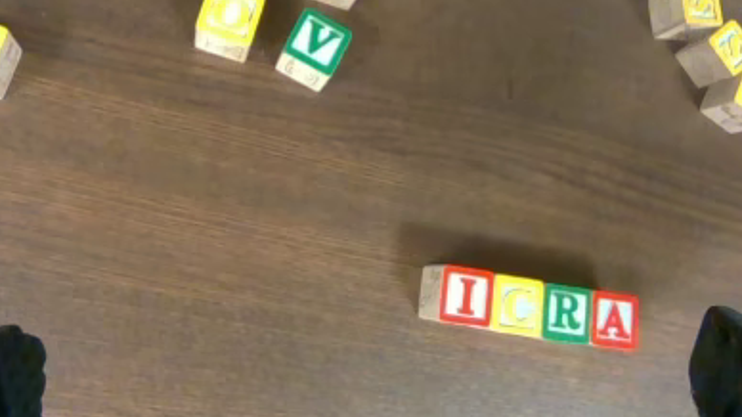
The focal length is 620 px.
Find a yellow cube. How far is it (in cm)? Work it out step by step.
Position in the image: (230, 12)
Opposite edges: (202, 12), (255, 29)
Size in the image = √((255 - 202)² + (29 - 12)²) = 56 px
Real size ≈ 2.9 cm
Distance = focal length × real size / size in the image = 620 × 2.9 / 56 = 32.1 cm
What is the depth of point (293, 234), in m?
0.343
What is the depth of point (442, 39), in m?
0.393
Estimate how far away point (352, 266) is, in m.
0.348
